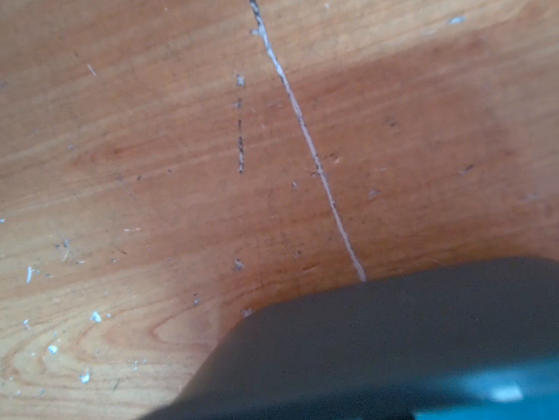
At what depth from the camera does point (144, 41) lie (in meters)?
0.105

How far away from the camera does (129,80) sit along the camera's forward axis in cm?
10.8

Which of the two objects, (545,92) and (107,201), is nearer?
(545,92)

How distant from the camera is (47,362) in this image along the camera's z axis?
0.133 meters

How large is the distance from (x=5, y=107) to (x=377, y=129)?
14.0 cm

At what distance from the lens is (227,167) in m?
0.106

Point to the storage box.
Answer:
(413, 332)

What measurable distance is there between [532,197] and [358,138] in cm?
5.8

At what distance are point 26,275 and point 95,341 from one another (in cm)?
3.9

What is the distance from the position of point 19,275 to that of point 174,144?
0.289 ft

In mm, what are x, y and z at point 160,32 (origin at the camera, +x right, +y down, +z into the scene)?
(-41, -57, 103)

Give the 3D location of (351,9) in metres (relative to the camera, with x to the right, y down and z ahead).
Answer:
(0.023, -0.059, 0.092)

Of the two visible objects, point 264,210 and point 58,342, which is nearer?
point 264,210

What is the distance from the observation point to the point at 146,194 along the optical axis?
0.113m

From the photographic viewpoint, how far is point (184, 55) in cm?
10.3

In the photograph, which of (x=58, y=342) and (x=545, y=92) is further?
(x=58, y=342)

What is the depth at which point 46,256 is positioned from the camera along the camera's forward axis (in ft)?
0.411

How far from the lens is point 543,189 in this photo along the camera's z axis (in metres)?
0.089
